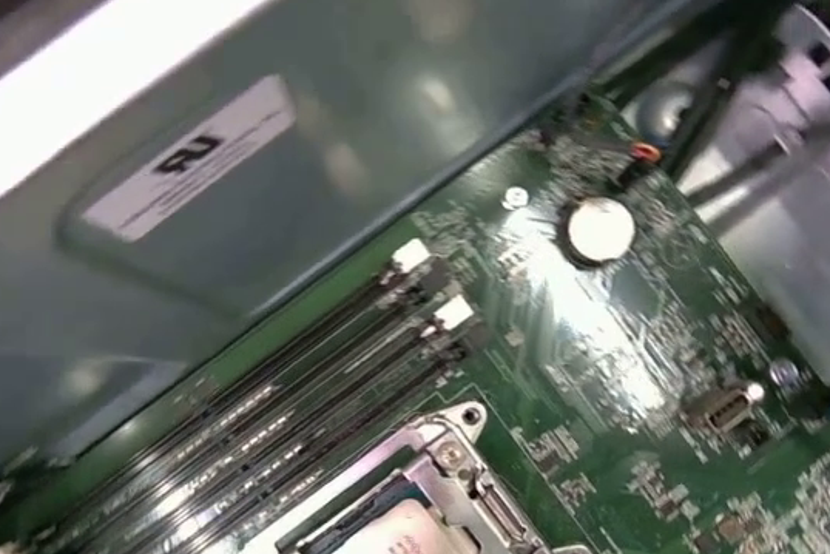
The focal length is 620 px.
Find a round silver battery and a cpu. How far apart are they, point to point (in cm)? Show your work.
Round silver battery: pixel (599, 226), depth: about 18.7 cm
Cpu: pixel (411, 551), depth: about 18.3 cm
Gap in the image plane: about 11.4 cm
Depth gap = 18.7 - 18.3 = 0.4 cm
Total distance = sqrt(gap in the image plane^2 + depth gap^2) = sqrt(11.4^2 + 0.4^2) = 11.4 cm
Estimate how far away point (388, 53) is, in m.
0.091
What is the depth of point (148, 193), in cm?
8.1
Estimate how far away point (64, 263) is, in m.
0.084
